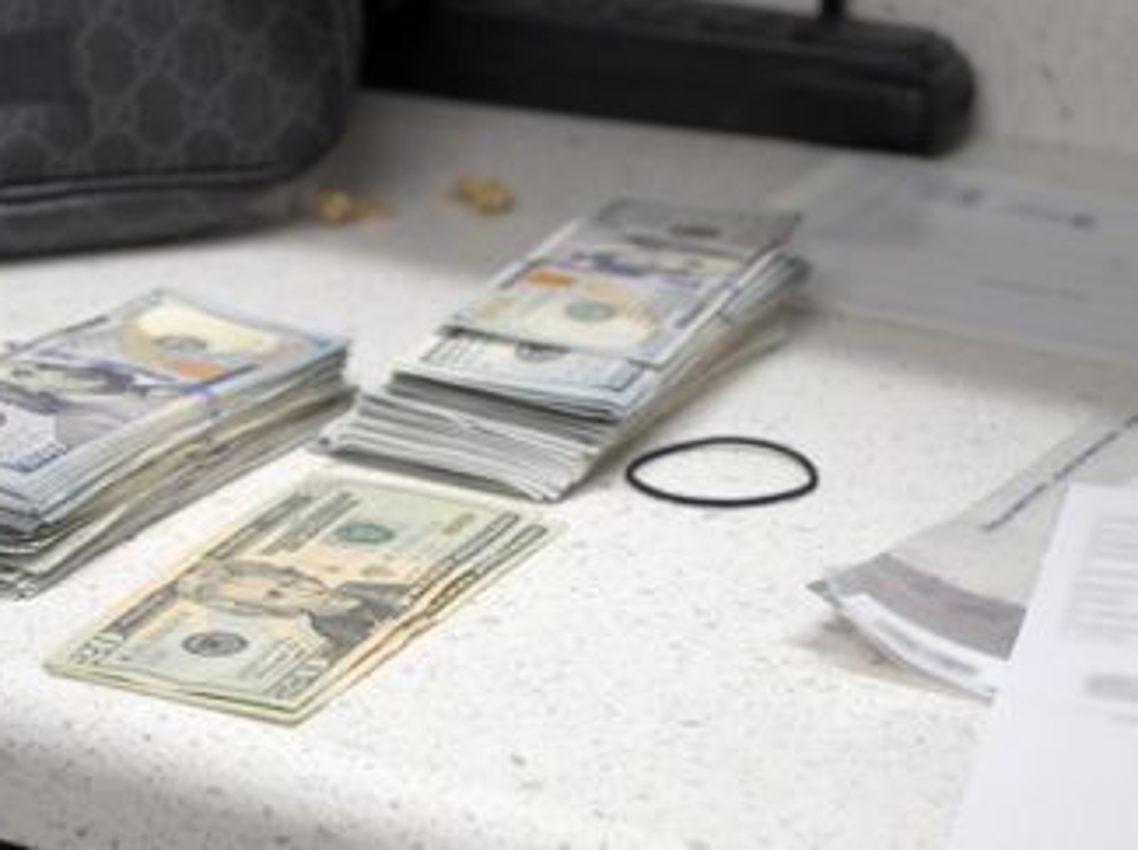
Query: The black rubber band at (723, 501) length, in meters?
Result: 0.051 meters.
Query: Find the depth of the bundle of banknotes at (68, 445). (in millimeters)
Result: 1107 millimeters.
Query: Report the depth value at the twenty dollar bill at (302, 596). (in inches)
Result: 42.2 inches.
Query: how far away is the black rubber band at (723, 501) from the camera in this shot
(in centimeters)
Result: 113.3 centimeters.
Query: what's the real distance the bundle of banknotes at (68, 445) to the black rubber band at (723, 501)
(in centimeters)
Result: 17.2 centimeters.
